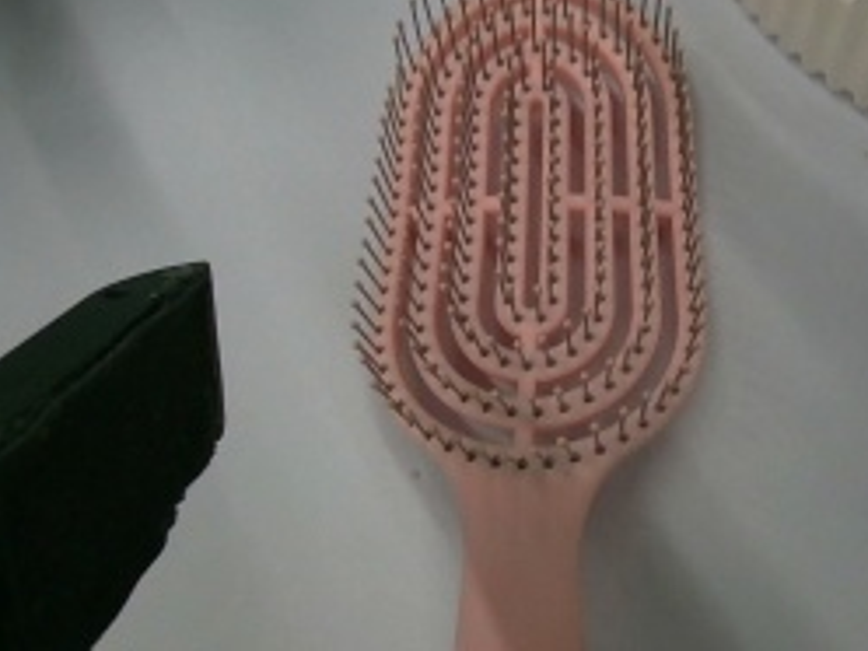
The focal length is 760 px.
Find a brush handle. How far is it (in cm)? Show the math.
Location: (523, 512)
Opposite edges: (467, 559), (579, 559)
Apparent span = 579 - 467 = 112 px
Real span ~ 1.9 cm
Depth = focal length * real span / apparent span = 760 * 1.9 / 112 = 12.9 cm
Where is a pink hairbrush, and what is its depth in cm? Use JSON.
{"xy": [533, 288], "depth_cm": 16.0}
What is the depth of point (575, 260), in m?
0.164
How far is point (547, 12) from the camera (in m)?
0.183
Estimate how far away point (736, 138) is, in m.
0.183
